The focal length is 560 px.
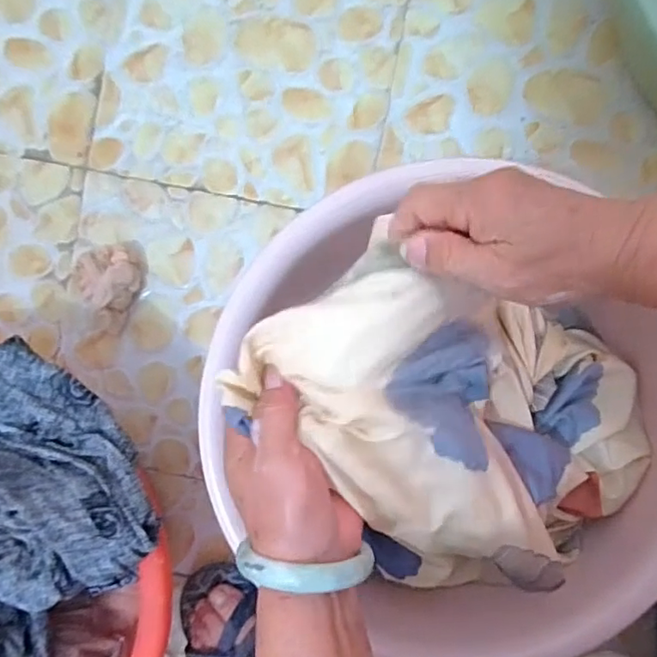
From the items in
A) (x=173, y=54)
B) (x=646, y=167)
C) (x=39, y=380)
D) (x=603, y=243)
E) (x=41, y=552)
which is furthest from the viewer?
(x=173, y=54)

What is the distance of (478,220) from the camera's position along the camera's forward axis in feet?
0.94

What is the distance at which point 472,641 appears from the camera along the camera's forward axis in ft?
1.40

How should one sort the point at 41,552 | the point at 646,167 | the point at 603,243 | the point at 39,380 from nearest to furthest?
the point at 603,243 < the point at 41,552 < the point at 39,380 < the point at 646,167

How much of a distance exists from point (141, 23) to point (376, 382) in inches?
19.47

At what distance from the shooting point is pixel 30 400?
0.44 metres

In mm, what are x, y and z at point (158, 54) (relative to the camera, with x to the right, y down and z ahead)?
(-167, -271, 611)

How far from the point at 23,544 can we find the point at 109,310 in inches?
9.49

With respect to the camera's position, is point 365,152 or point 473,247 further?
point 365,152

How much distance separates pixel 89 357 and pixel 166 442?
11.7 cm

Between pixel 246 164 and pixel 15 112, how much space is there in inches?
9.33

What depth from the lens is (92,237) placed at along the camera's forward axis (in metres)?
0.61

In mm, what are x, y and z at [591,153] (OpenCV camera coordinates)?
(262, -171, 551)

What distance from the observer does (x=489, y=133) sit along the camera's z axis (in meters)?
0.56

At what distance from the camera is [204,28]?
1.972 ft

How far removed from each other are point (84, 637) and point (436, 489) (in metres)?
0.33

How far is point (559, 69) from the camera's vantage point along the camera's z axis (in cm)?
55.6

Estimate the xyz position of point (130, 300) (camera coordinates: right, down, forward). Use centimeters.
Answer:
(-19.7, -2.5, 58.8)

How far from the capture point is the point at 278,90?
593 mm

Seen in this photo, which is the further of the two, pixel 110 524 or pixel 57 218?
pixel 57 218

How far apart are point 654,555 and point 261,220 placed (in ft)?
1.54

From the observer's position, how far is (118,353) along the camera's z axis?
60.2 centimetres

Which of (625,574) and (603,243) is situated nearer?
(603,243)
